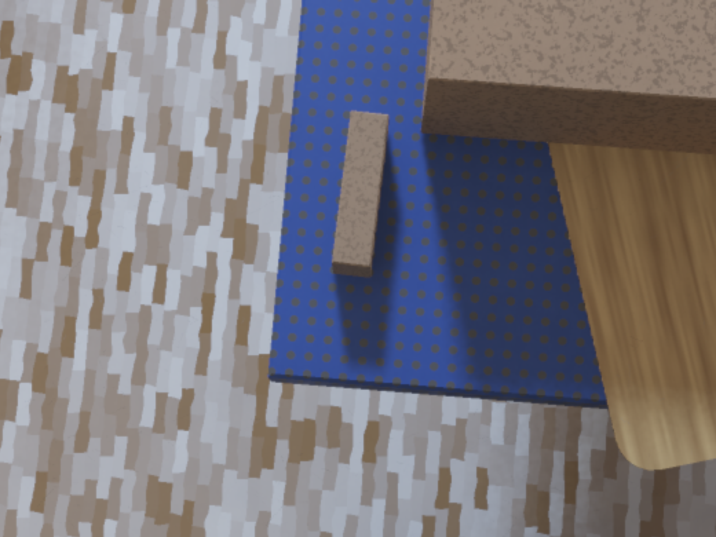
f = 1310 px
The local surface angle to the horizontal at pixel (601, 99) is 90°.
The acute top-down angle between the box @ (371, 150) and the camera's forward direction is 9°.
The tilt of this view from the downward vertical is 10°.
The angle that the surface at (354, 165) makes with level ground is 0°.
